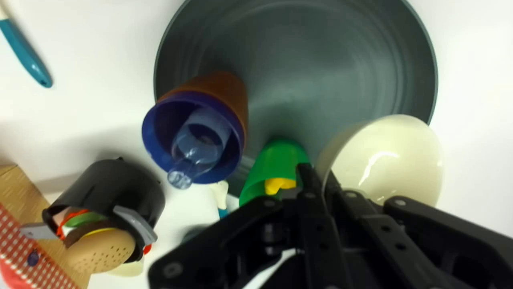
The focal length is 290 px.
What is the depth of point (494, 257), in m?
0.092
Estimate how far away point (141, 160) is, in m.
0.369
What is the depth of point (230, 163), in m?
0.216
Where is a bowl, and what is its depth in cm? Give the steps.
Pixel: (394, 162)
Endpoints: (320, 157), (443, 161)
Apparent size = sqrt((443 - 320)**2 + (161 - 157)**2) = 123 px
True size ~ 7.0 cm
Distance = focal length * true size / apparent size = 290 * 7.0 / 123 = 16.5 cm
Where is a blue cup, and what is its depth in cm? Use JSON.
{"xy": [158, 128], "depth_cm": 21.8}
